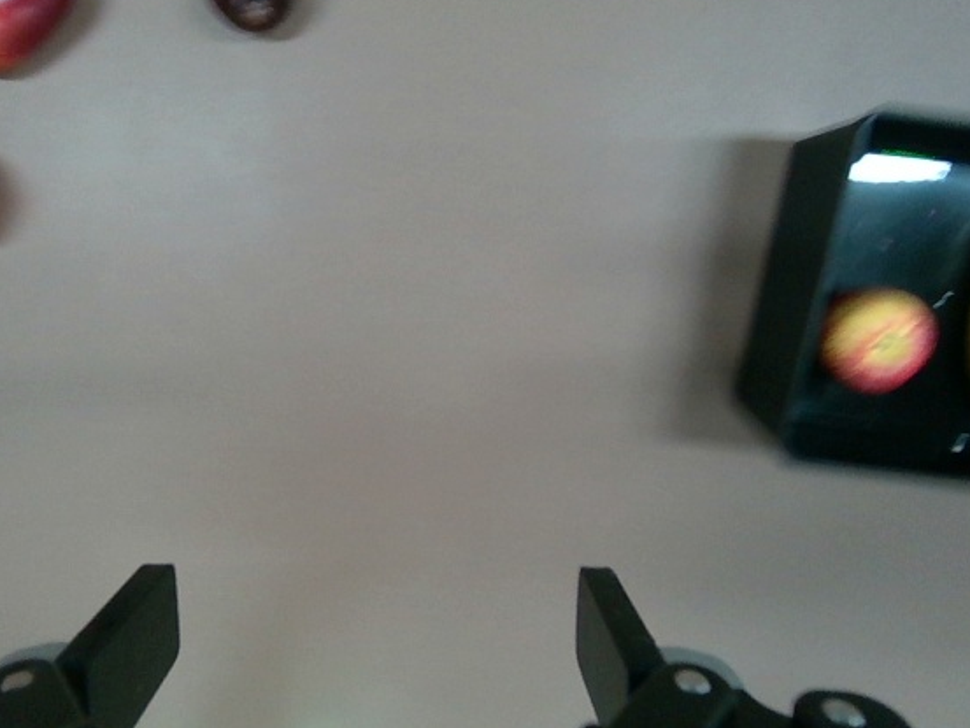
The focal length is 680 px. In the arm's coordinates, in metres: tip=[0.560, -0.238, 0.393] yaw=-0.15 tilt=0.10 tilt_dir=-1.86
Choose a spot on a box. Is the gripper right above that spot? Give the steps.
Box: pixel (793, 288)
Spot straight below the gripper: (413, 331)
Offset right in the image: about 0.276 m
Offset up in the image: about 0.039 m
Image right, in the arm's axes = (cos(yaw), sin(yaw)) = (cos(-0.15), sin(-0.15)) = (0.989, -0.149)
Image up, in the arm's axes = (-sin(yaw), cos(yaw)) = (0.149, 0.989)
Move = offset right * image right + offset up * image up = 0.276 * (0.989, -0.149) + 0.039 * (0.149, 0.989) = (0.279, -0.003) m
Goal = tip + move = (0.560, -0.238) + (0.279, -0.003) = (0.839, -0.241) m
Length of the move = sqrt(0.279^2 + (-0.003)^2) = 0.279 m
Lined up (within 0.02 m)? 0.279 >= 0.02, so no
